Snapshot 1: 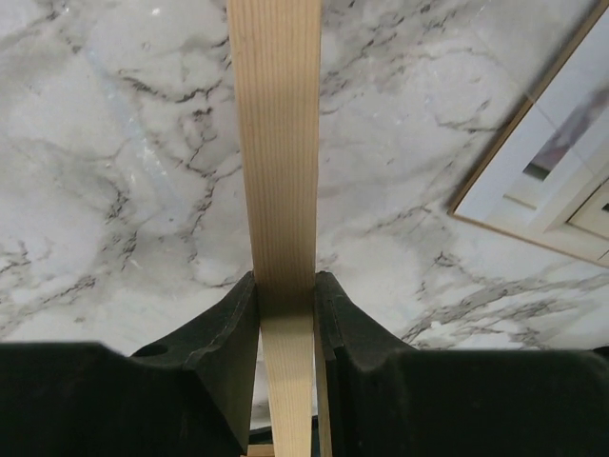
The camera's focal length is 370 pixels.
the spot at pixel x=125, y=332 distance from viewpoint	197 mm
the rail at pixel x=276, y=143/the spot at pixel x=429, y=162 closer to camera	the rail at pixel x=276, y=143
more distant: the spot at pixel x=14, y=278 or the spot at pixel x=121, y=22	the spot at pixel x=14, y=278
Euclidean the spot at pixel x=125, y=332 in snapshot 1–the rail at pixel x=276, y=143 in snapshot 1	156 mm
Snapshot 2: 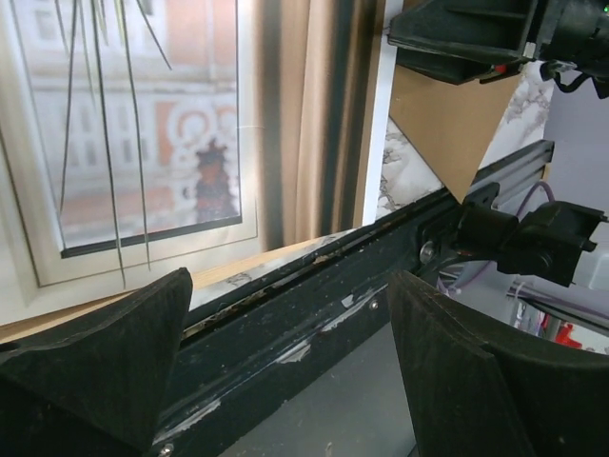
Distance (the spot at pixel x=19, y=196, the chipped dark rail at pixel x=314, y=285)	230 mm
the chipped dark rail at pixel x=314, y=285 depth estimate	341 mm
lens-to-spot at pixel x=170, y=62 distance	199 mm
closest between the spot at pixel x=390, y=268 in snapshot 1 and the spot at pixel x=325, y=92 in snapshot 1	the spot at pixel x=325, y=92 in snapshot 1
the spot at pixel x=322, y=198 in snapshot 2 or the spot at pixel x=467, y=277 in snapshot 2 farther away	the spot at pixel x=467, y=277 in snapshot 2
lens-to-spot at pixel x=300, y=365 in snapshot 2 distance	357 mm
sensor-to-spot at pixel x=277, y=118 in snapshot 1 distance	90 mm
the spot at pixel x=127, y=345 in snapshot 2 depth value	93 mm
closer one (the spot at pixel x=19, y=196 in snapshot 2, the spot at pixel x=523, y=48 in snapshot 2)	the spot at pixel x=19, y=196 in snapshot 2
